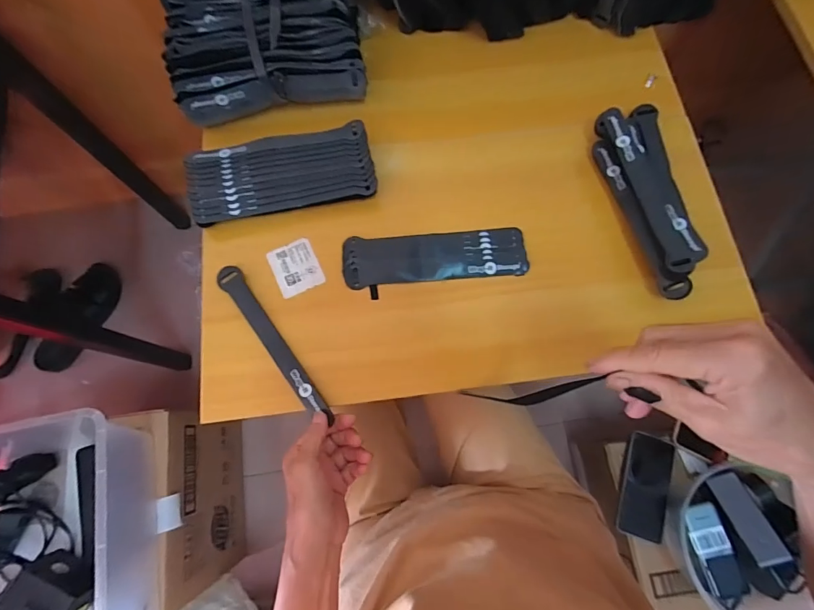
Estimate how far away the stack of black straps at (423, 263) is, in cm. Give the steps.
Edges: (342, 270), (528, 258)
Actual span ≈ 20.6 cm
Span in the image = sqrt((528 - 342)^2 + (270 - 258)^2) = 186 px
Focal length ≈ 410 px
Depth = focal length * actual span / span in the image = 410 * 20.6 / 186 = 45.4 cm
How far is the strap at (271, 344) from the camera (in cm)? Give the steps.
Edges: (224, 266), (329, 425)
Actual span ≈ 19.6 cm
Span in the image = sqrt((329 - 224)^2 + (425 - 266)^2) = 191 px
Depth = focal length * actual span / span in the image = 410 * 19.6 / 191 = 42.1 cm
